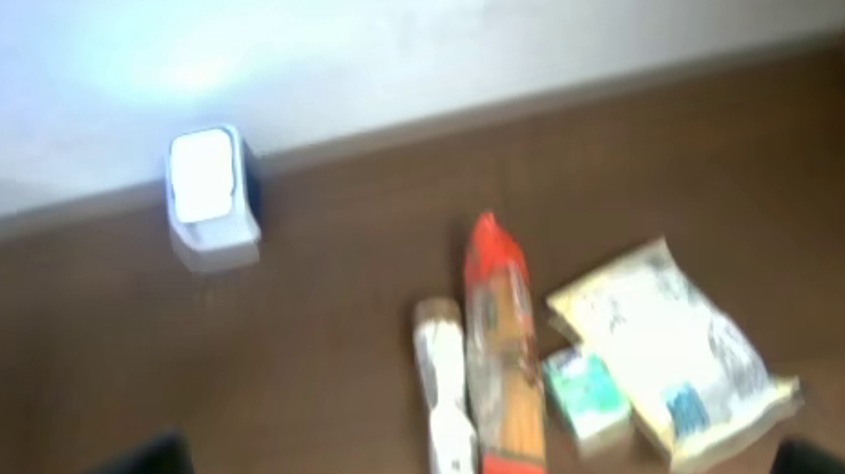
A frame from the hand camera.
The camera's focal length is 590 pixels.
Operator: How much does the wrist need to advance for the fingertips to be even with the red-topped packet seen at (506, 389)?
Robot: 0.334 m.
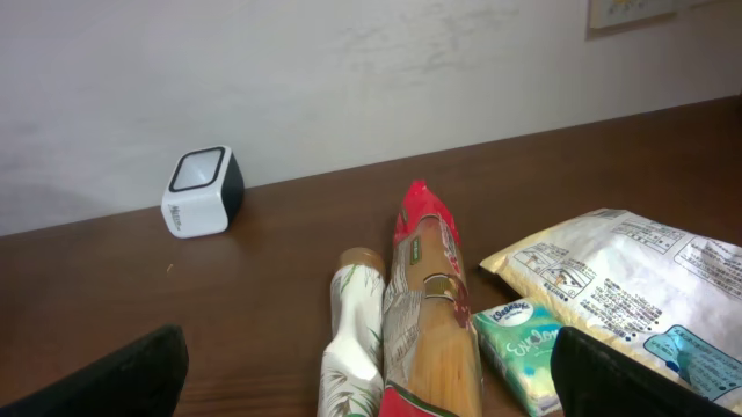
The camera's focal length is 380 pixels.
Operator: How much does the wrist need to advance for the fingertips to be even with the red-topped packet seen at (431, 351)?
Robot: 0.094 m.
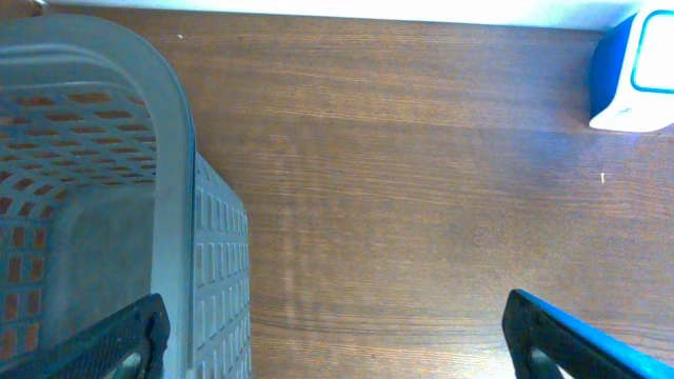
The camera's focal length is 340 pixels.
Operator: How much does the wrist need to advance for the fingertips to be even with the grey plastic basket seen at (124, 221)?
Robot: 0.296 m.
